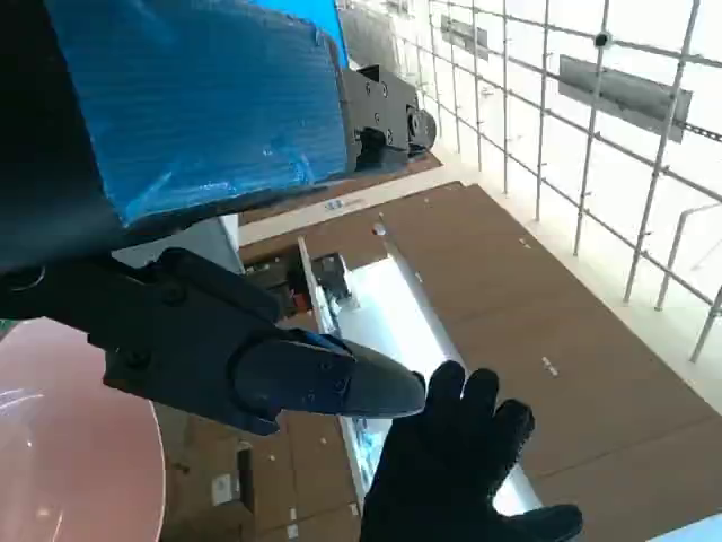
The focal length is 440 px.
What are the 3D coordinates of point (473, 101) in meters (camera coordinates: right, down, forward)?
(0.958, -1.455, 3.713)

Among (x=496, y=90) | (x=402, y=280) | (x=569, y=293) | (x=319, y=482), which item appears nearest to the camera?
(x=319, y=482)

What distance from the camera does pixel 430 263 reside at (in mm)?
2690

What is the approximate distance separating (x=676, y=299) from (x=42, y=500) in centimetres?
262.8

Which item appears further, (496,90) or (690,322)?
(496,90)

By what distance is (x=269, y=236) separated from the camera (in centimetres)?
328.6

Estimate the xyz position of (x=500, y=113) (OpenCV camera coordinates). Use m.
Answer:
(1.075, -1.224, 3.365)

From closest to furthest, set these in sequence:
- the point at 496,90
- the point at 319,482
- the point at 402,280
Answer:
1. the point at 319,482
2. the point at 402,280
3. the point at 496,90

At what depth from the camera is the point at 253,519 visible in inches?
67.50

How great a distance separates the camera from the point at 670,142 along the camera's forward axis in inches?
81.65

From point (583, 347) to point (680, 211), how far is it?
2.717 ft

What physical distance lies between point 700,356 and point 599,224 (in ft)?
3.005

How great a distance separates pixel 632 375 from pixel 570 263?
0.866 meters

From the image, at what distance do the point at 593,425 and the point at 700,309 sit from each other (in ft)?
2.930

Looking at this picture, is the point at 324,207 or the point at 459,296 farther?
the point at 324,207

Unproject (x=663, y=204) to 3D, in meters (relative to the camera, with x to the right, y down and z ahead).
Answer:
(1.522, -0.345, 2.191)

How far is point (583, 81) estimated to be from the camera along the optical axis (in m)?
2.440

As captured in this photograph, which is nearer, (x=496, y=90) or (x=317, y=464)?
(x=317, y=464)

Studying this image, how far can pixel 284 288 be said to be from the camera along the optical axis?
9.256 ft

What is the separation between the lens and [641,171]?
2274mm

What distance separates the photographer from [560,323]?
84.93 inches

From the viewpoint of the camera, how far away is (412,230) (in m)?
2.979

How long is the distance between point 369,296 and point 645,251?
1538 millimetres
